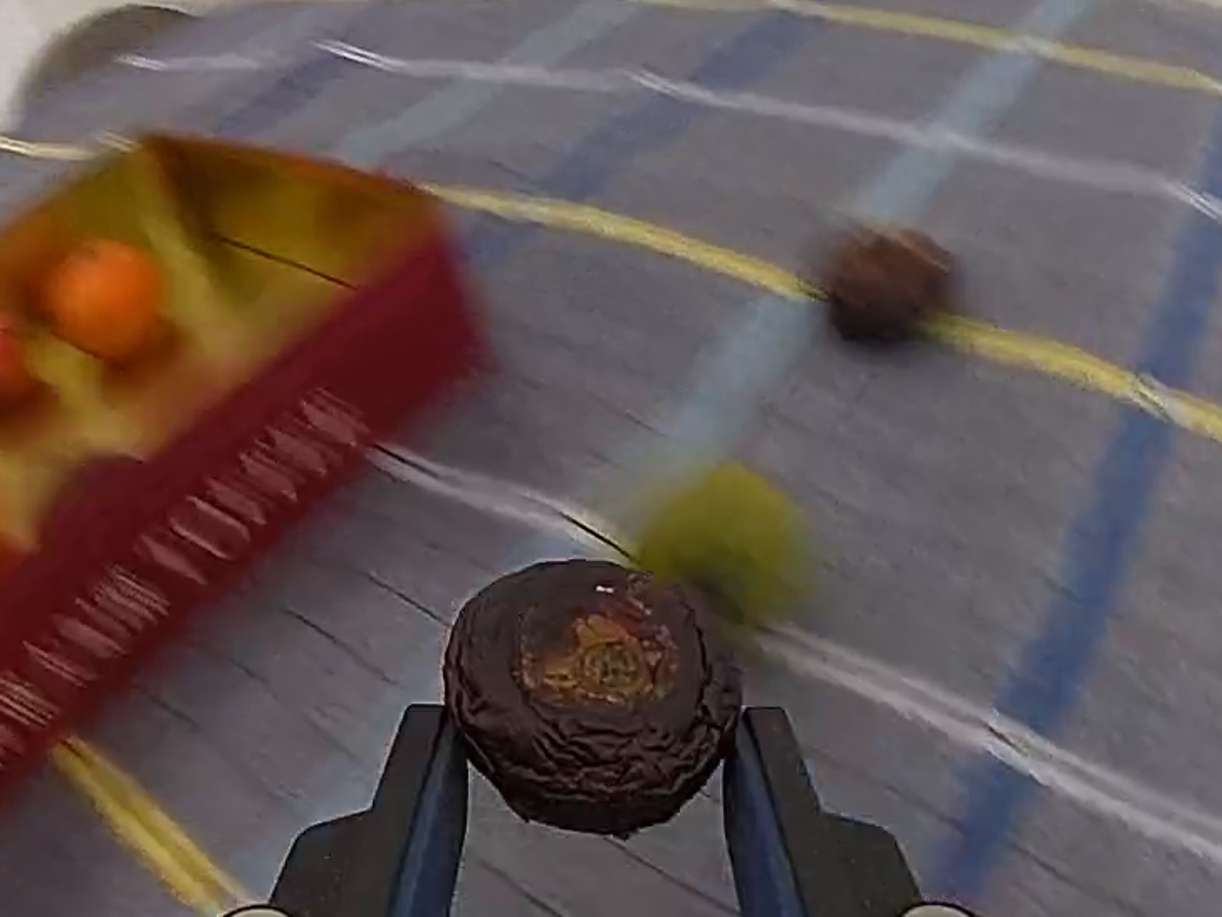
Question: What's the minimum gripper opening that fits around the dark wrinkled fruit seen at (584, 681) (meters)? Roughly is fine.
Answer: Somewhere near 0.03 meters.

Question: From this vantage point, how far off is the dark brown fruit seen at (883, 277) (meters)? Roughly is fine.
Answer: Its depth is about 0.26 meters.

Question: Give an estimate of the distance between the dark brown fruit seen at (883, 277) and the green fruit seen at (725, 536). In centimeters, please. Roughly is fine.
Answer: roughly 10 centimeters

